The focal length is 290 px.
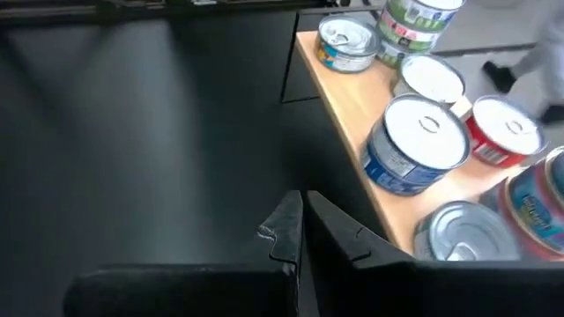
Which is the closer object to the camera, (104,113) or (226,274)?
(226,274)

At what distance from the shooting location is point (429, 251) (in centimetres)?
24.6

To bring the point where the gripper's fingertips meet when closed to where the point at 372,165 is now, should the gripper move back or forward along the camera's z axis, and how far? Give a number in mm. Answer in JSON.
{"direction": "forward", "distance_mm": 181}

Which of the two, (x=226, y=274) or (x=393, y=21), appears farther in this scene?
(x=393, y=21)

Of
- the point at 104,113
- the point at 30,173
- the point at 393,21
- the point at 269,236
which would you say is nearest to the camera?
the point at 269,236

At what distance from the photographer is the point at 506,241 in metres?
0.246

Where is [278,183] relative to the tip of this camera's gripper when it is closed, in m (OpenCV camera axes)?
(-0.014, 0.023, 0.339)

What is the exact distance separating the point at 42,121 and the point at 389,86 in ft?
1.733

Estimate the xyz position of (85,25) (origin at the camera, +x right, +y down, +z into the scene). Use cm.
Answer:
(-39.9, -26.7, 58.1)

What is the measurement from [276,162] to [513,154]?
30.5 cm

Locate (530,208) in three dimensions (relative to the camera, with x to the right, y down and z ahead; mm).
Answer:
(211, 44, 241)

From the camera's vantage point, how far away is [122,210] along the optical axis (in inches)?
15.55

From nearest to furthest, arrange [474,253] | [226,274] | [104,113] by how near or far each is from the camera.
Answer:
1. [226,274]
2. [474,253]
3. [104,113]

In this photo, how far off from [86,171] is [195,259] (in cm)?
21.1

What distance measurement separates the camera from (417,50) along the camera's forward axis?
37.3 cm

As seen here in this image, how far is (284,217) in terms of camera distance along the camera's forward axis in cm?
8.1

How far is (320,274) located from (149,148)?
43.2 cm

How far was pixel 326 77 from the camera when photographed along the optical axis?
373mm

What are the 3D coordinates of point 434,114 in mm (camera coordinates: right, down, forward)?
(151, -41, 281)

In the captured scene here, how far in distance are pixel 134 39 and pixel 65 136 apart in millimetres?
250

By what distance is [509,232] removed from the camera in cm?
25.2

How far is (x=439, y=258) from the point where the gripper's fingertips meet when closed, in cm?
18.3

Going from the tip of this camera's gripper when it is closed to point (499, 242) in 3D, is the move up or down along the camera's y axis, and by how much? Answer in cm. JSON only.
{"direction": "down", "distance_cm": 5.5}

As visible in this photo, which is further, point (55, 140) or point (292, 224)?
point (55, 140)

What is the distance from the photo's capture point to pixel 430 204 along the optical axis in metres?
0.292

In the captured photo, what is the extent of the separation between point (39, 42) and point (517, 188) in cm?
76.9

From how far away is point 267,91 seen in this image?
54.9cm
